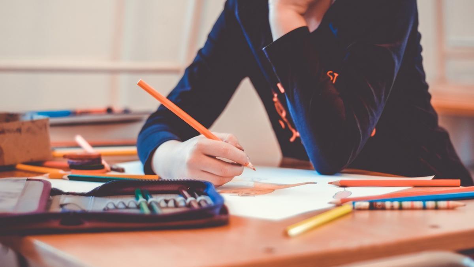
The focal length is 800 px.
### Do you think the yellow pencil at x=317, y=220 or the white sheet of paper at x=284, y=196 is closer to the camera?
The yellow pencil is closest.

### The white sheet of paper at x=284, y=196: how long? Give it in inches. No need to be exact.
About 16 inches.

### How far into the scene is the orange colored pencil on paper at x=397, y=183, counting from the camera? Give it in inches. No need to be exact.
About 42 inches from the camera.

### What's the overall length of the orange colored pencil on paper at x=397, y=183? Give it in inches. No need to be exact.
I'd say 7 inches.

